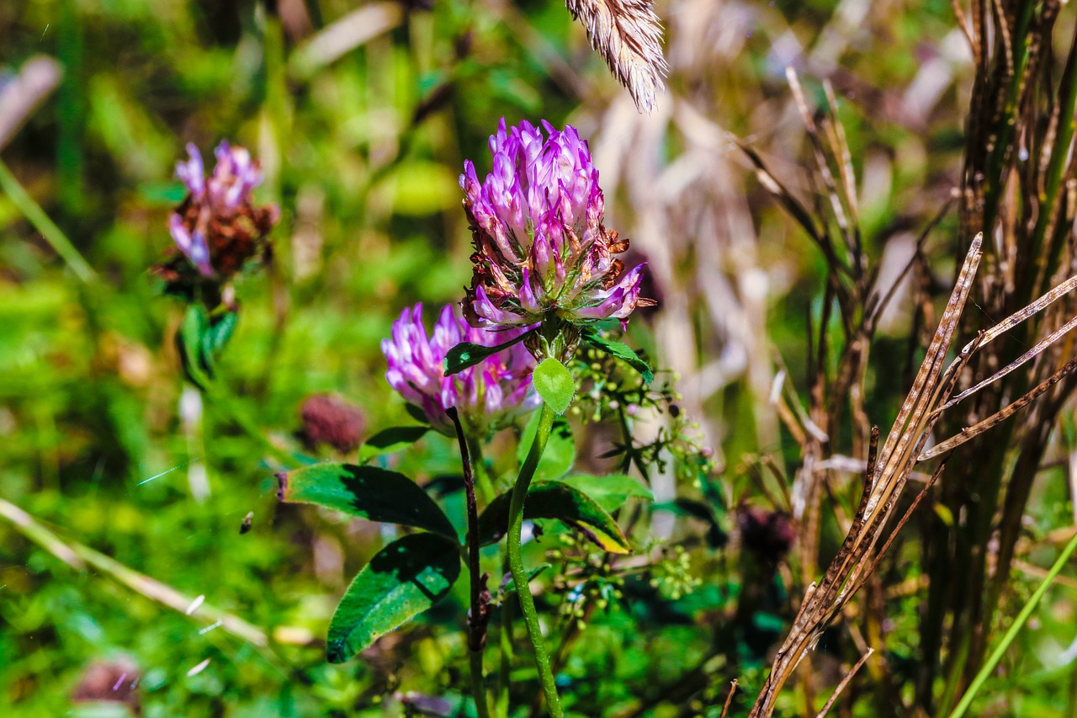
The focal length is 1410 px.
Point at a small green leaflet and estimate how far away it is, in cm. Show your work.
Pixel: (365, 495)
Edges: (277, 476), (451, 523)
Size in pixels = sqrt((451 - 277)^2 + (523 - 476)^2) = 180 px
Physical size: about 2.6 cm
Distance from the camera = focal length * physical size / size in pixels = 1410 * 2.6 / 180 = 20.4 cm
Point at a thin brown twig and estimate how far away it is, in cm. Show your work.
Pixel: (845, 683)
Edges: (818, 717), (872, 648)
Size in pixels = sqrt((872 - 818)^2 + (717 - 648)^2) = 88 px
Physical size: about 1.1 cm
Distance from the camera = focal length * physical size / size in pixels = 1410 * 1.1 / 88 = 17.6 cm
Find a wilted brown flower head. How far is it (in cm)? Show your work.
Pixel: (216, 219)
Edges: (196, 283), (239, 146)
Size in pixels = sqrt((239 - 196)^2 + (283 - 146)^2) = 144 px
Physical size: about 2.7 cm
Distance from the camera = focal length * physical size / size in pixels = 1410 * 2.7 / 144 = 26.4 cm
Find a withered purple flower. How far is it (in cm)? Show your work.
Pixel: (544, 235)
Edges: (503, 119), (568, 321)
Size in pixels = sqrt((568 - 503)^2 + (321 - 119)^2) = 212 px
Physical size: about 2.6 cm
Distance from the camera = focal length * physical size / size in pixels = 1410 * 2.6 / 212 = 17.3 cm
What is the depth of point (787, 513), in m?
0.243
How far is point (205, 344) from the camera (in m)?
0.257
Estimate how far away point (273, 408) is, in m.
0.361
